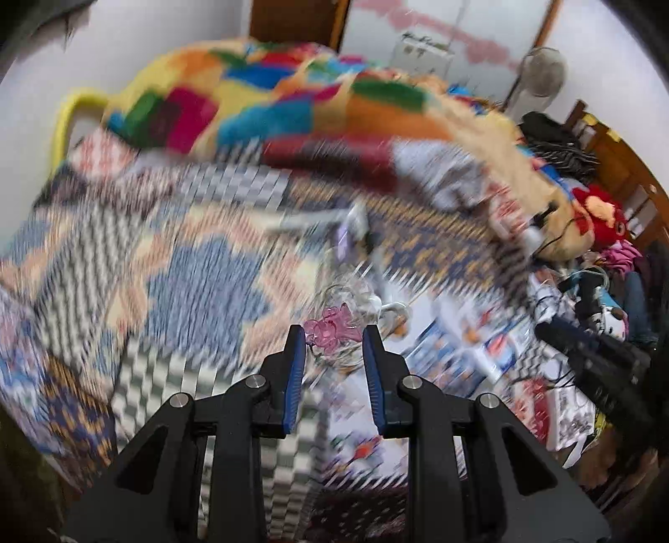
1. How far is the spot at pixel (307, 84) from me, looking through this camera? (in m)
~0.445 m
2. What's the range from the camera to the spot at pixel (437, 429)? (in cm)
~5.5 cm
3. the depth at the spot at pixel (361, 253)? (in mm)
~269 mm
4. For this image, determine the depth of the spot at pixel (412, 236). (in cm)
~29.6 cm
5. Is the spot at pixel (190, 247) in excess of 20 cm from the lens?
yes
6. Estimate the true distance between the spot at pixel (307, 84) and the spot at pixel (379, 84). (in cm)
~16.8 cm
